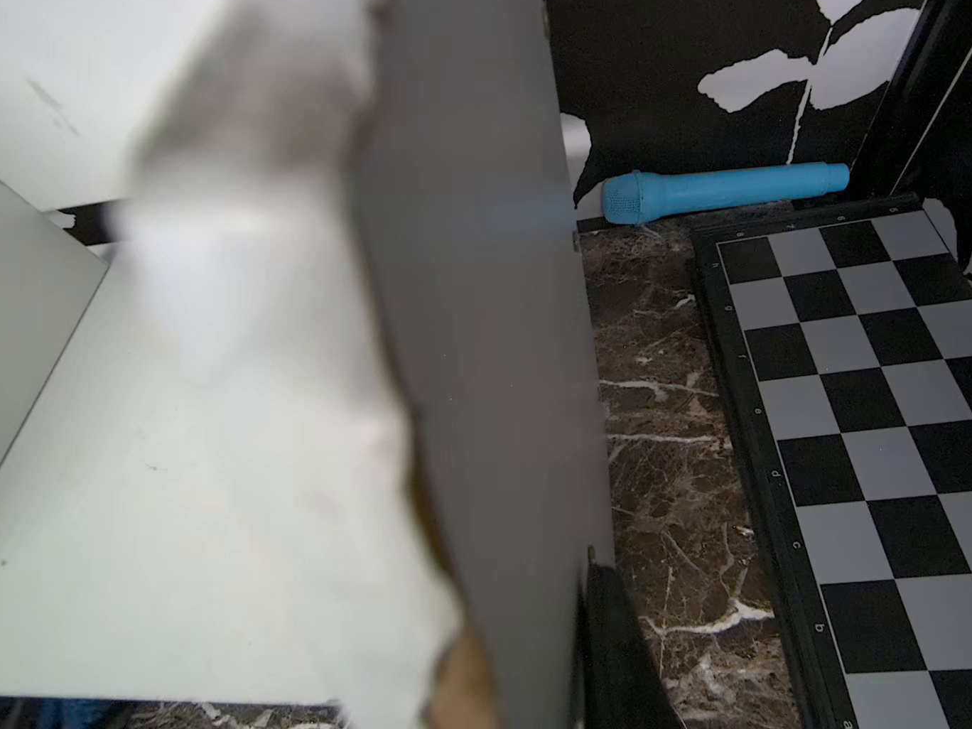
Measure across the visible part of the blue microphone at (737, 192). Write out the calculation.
Real size ≈ 23.6 cm
Edge pixels: (601, 199), (845, 188)
Size in the image = √((845 − 601)² + (199 − 188)²) = 244 px
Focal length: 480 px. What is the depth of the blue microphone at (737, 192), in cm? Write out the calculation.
Depth = focal length × real size / size in the image = 480 × 23.6 / 244 = 46.4 cm
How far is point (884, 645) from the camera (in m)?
0.255
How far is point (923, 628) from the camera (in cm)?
25.5
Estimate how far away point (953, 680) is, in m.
0.243
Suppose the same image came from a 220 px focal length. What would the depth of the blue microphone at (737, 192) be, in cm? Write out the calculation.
Depth = focal length × real size / size in the image = 220 × 23.6 / 244 = 21.3 cm
